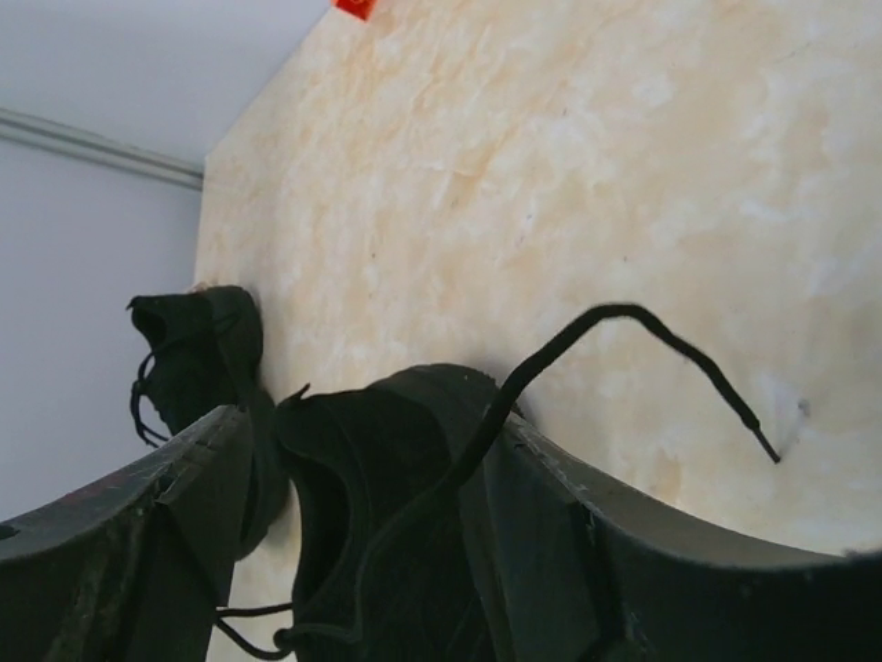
From the hand's current position, the shoe at (200,330) is to the left.
Along the tool axis, the shoe at (200,330) sits beyond the tool tip by 28 cm.
